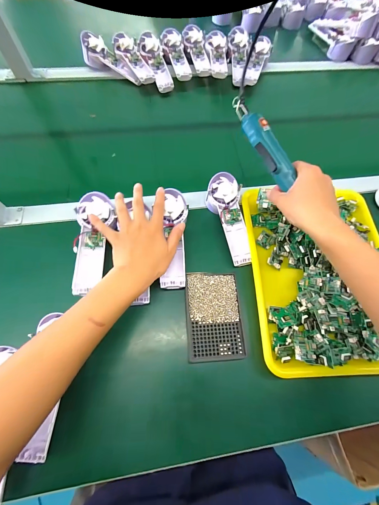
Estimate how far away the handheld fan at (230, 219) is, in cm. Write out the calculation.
Endpoints: (220, 171), (234, 266)
True size ≈ 18.4 cm
Size in pixels = √((234 - 220)² + (266 - 171)²) = 96 px
Focal length ≈ 230 px
Depth = focal length × true size / size in pixels = 230 × 18.4 / 96 = 44.1 cm
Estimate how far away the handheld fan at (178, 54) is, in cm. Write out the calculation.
Endpoints: (168, 28), (183, 81)
True size ≈ 14.9 cm
Size in pixels = √((183 - 168)² + (81 - 28)²) = 55 px
Depth = focal length × true size / size in pixels = 230 × 14.9 / 55 = 62.3 cm
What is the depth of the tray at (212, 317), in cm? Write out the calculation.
Endpoints: (212, 273), (216, 361)
True size ≈ 14.1 cm
Size in pixels = √((216 - 212)² + (361 - 273)²) = 88 px
Depth = focal length × true size / size in pixels = 230 × 14.1 / 88 = 36.9 cm
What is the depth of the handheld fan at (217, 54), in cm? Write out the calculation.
Endpoints: (215, 30), (217, 79)
True size ≈ 13.3 cm
Size in pixels = √((217 - 215)² + (79 - 30)²) = 49 px
Depth = focal length × true size / size in pixels = 230 × 13.3 / 49 = 62.4 cm
